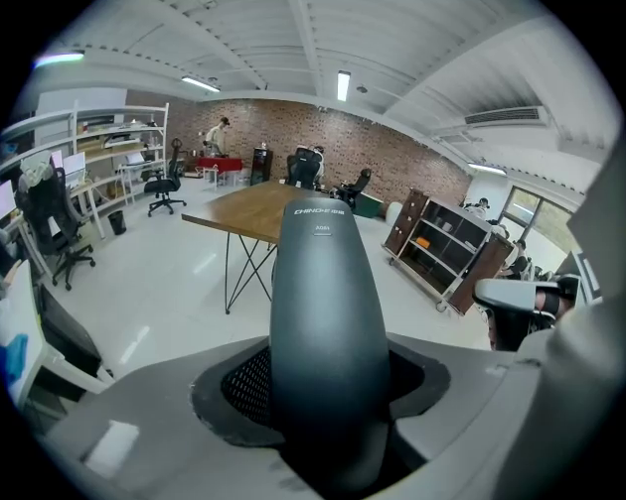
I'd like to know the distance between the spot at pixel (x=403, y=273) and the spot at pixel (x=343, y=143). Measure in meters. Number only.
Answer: 3.13
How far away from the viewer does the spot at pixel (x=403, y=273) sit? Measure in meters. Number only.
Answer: 1.72
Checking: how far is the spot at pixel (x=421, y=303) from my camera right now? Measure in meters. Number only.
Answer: 1.31
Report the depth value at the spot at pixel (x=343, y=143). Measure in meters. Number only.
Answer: 3.04
